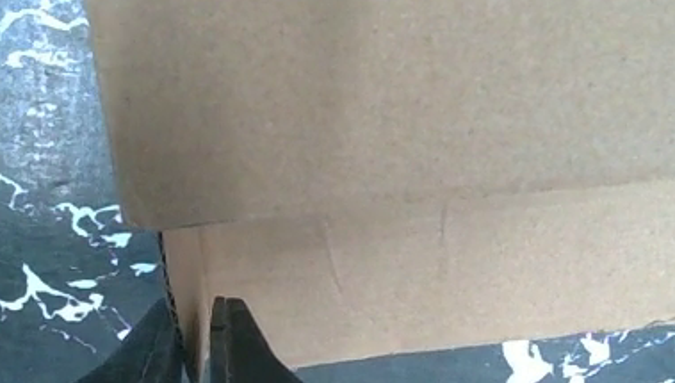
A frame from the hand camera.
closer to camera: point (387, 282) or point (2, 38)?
Point (2, 38) is closer to the camera.
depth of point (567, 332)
Maybe 18.4 centimeters.
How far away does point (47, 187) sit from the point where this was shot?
It's 16.1 centimeters away.
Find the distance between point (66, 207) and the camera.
16.3 centimeters or so.
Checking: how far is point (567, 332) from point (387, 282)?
It's about 4.5 centimeters.
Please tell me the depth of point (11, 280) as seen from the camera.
16.7 centimeters or so.
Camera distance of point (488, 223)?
It's about 17.1 centimeters away.
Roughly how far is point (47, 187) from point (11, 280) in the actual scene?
Estimated: 2.5 centimeters.
